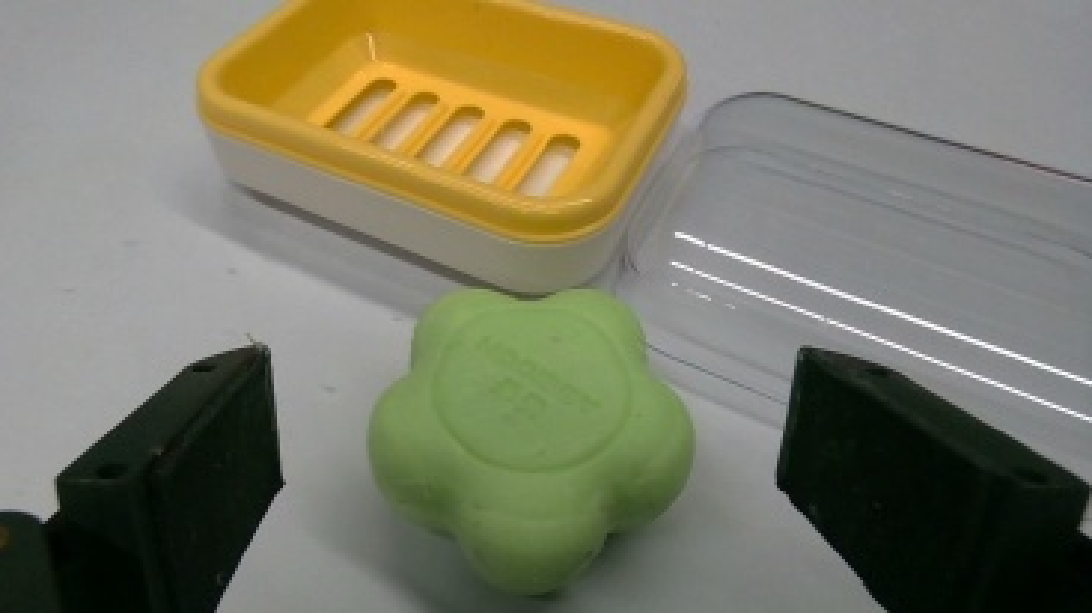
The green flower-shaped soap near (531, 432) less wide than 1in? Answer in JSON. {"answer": false}
